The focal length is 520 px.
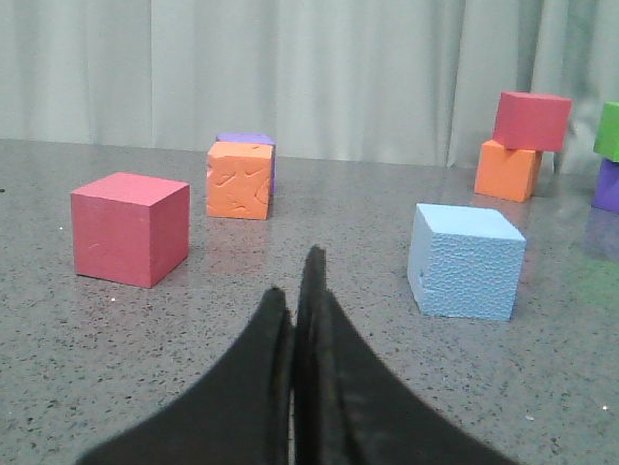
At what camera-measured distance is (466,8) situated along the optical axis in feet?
2.318

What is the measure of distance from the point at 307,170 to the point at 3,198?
36.1cm

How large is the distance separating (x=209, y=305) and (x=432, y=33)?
0.556m

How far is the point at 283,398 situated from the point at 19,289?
0.323 meters

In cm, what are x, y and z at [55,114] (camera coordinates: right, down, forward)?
(-37.1, -17.2, 76.2)

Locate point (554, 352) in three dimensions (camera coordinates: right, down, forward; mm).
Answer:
(148, 73, 327)

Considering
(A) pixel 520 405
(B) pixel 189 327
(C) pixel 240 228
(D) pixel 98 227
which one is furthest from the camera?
(C) pixel 240 228

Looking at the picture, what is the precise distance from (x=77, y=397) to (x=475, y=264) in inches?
9.61

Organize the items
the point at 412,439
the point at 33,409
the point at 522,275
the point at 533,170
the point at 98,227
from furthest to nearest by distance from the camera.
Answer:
the point at 533,170 > the point at 522,275 > the point at 98,227 > the point at 33,409 > the point at 412,439

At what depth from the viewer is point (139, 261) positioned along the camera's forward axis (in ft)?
1.185

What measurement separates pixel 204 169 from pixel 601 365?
50.6 centimetres

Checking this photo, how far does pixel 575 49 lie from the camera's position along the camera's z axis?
2.474ft

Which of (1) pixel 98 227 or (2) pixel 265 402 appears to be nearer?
(2) pixel 265 402

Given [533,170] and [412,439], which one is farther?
[533,170]

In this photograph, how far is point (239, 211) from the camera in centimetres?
51.0

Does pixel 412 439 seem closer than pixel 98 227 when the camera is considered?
Yes

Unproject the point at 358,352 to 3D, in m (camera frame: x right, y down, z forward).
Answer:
(0.008, 0.020, 0.091)

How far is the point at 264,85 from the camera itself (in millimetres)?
753

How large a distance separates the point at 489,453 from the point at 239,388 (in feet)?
0.114

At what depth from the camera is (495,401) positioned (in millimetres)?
280

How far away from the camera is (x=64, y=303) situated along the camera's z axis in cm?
34.1

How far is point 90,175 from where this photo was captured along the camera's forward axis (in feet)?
2.031

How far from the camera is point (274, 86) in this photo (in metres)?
0.754
